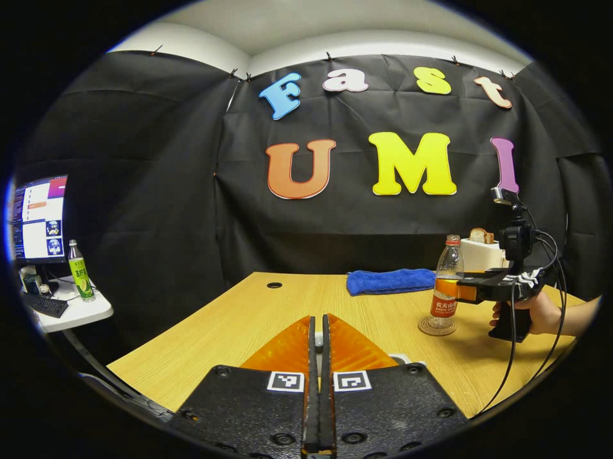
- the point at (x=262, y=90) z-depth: 90.5 cm
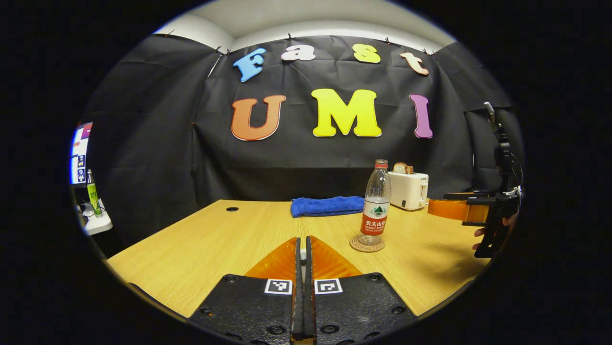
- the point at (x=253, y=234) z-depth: 37.4 cm
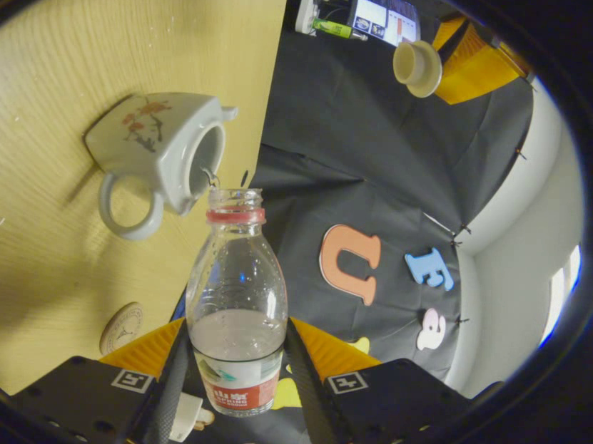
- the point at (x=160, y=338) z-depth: 8.8 cm
